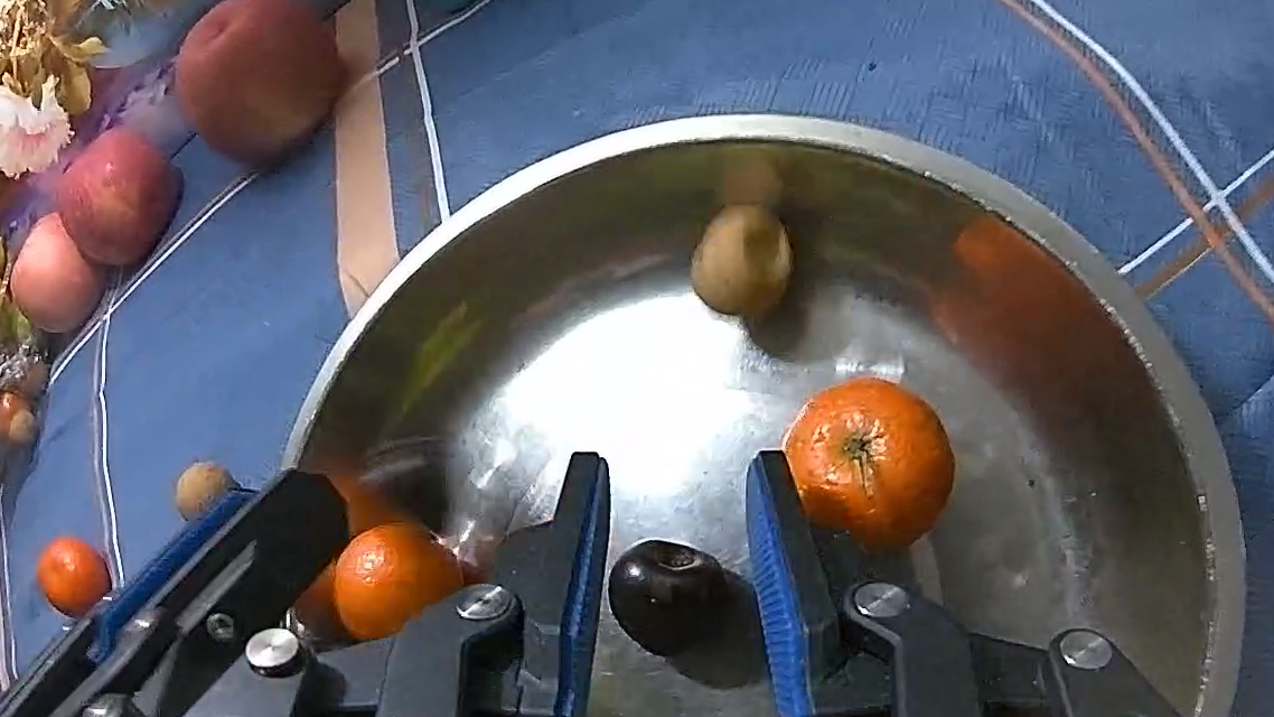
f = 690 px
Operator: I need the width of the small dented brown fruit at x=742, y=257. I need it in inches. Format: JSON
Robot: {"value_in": 0.9}
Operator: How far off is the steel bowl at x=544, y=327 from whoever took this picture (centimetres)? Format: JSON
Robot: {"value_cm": 18.6}
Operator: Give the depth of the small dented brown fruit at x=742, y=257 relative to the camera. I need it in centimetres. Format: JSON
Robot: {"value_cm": 15.6}
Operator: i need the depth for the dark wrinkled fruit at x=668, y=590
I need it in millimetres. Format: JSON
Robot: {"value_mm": 135}
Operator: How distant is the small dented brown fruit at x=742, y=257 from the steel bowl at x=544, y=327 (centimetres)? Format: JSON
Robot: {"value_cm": 6.1}
